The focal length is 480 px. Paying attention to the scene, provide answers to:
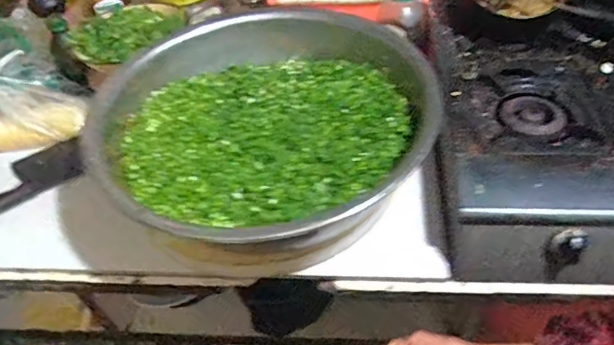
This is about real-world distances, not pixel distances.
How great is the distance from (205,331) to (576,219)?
2.344 feet

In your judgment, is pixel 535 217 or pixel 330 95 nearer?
pixel 535 217

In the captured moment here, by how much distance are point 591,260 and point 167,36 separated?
68.4 cm

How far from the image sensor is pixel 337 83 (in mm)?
695

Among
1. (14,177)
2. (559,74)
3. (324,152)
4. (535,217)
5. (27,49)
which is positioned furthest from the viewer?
(27,49)

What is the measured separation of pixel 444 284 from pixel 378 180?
0.521 ft

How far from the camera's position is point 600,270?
555mm

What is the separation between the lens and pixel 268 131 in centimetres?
64.0

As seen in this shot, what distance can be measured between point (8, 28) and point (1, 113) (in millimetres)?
178

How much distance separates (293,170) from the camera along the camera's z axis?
607 millimetres

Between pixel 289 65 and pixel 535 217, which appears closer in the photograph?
pixel 535 217

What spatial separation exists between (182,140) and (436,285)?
378 mm

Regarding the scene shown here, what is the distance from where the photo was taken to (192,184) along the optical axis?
60.6 centimetres

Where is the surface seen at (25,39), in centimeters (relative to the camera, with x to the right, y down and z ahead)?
(-49.1, -23.6, 88.5)

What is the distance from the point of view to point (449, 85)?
0.721 metres

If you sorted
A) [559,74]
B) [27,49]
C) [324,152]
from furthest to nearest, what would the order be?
[27,49] → [559,74] → [324,152]

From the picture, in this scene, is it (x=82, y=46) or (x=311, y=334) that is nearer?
(x=82, y=46)

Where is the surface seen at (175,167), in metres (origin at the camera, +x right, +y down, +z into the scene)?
(-0.163, -0.008, 0.622)

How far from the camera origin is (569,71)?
2.293 feet

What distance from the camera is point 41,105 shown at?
2.672 feet

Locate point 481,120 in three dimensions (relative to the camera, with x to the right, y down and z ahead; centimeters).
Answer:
(24.2, -7.3, 65.2)

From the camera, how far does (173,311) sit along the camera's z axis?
0.950m

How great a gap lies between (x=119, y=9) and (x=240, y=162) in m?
0.412
